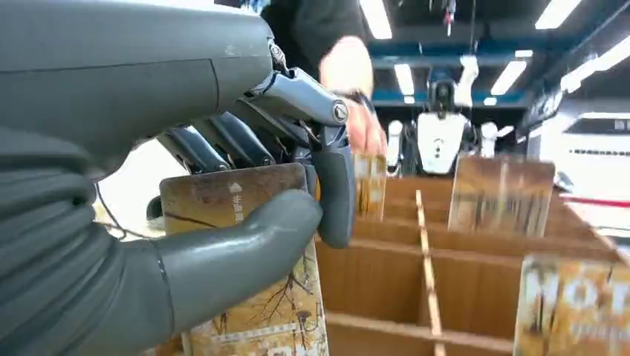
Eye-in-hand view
Q: What's the distance from my viewpoint to point (x=397, y=140)?
A: 219 cm
B: 152 cm
A: A
Q: Point (x=446, y=156) and point (x=440, y=109): distance?
A: 64 cm
B: 34 cm
A: B
Q: Find out if point (x=446, y=156) is farther than 300 cm from the camera
A: Yes
B: No
A: B
Q: Depth to point (x=440, y=109), please.
A: 212 cm
B: 125 cm
C: 360 cm
A: A
